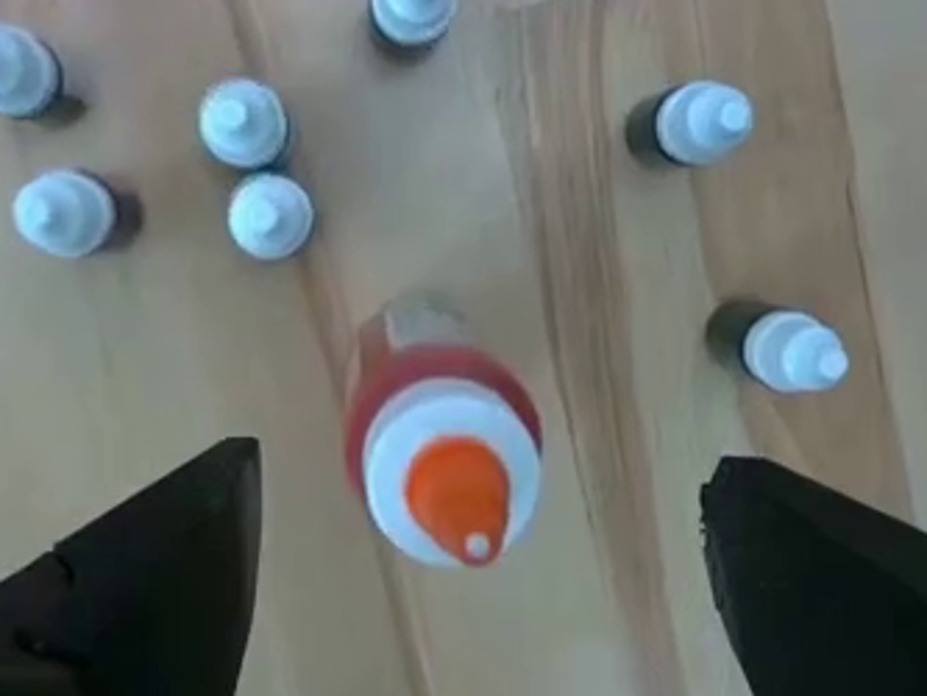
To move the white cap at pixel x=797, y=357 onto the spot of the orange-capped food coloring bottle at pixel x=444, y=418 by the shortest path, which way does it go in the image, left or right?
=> Left.
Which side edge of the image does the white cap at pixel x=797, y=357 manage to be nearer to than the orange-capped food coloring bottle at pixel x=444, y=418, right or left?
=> Right.
